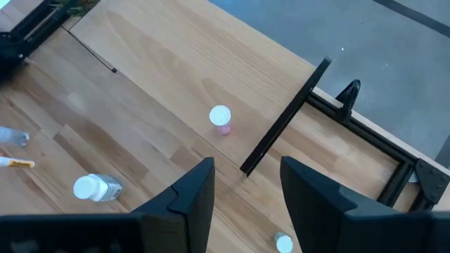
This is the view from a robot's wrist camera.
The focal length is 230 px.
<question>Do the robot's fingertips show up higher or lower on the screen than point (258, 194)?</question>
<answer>higher</answer>
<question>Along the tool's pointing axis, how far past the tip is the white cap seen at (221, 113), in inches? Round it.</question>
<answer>7 inches</answer>
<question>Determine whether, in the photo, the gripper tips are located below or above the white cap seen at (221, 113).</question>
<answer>below</answer>
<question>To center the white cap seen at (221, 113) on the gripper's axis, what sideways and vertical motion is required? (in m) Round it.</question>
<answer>0.02 meters to the left, then 0.03 meters down</answer>
